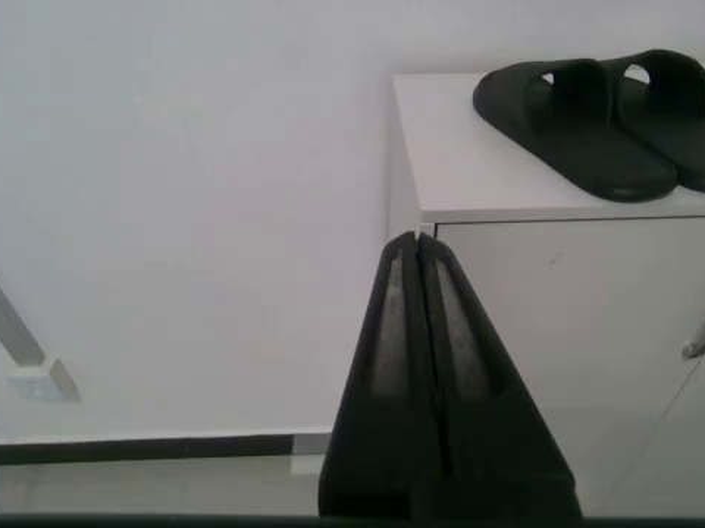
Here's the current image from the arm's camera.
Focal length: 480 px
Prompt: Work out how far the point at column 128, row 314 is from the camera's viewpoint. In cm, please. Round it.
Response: around 68 cm

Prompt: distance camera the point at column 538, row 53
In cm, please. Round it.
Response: around 48 cm

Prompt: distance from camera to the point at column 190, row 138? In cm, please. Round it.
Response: around 53 cm

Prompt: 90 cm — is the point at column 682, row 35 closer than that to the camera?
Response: yes

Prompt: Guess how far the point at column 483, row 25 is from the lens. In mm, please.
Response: around 466 mm

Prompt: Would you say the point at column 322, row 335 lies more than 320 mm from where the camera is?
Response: yes

